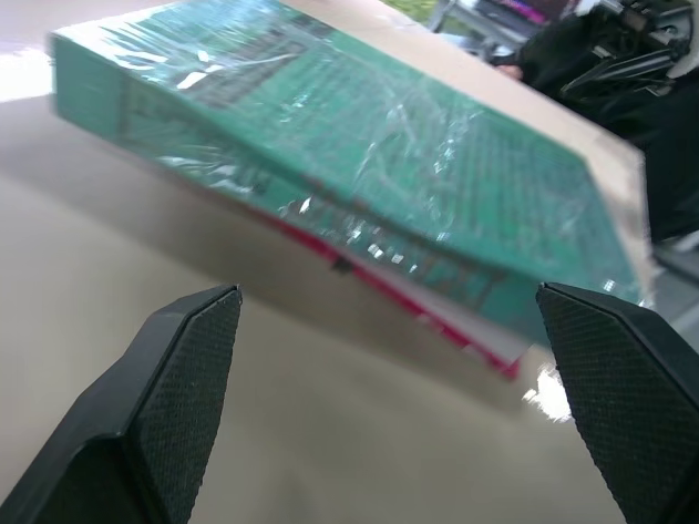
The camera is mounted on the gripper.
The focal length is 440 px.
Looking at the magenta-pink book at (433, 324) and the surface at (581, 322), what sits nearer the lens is the surface at (581, 322).
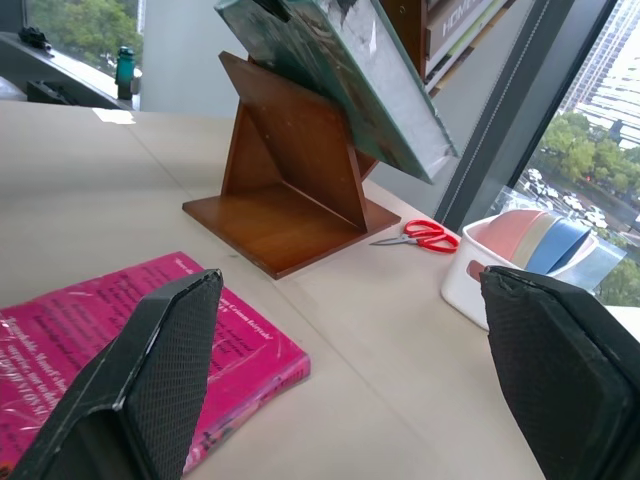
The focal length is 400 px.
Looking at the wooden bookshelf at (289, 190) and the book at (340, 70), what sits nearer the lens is the book.
